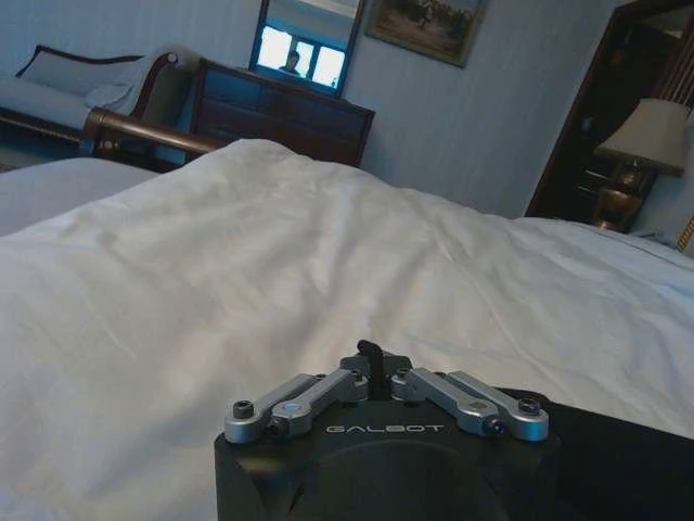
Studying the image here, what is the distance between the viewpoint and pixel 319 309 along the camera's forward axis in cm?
39.9

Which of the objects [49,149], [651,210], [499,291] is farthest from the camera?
[49,149]

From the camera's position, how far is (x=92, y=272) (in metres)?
0.287

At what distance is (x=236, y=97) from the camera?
2.753 m

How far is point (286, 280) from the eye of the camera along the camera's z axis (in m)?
0.429

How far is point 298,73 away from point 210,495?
333.9 centimetres

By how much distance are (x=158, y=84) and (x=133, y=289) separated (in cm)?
264.9

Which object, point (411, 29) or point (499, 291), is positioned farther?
point (411, 29)

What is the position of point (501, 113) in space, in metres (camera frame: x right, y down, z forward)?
(1.213, -1.217, 3.387)

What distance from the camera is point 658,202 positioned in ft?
7.730

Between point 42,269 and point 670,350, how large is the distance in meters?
0.753

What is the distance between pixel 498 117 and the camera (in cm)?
339.9

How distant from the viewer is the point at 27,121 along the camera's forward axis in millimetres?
2478

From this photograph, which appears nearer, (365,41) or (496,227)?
(496,227)

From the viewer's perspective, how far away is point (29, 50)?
2965 mm

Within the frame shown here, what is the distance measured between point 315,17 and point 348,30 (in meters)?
0.253

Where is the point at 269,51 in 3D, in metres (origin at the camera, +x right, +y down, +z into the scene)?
(-0.575, -1.553, 3.074)

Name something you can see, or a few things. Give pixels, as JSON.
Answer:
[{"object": "black shirt", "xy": [624, 466]}]
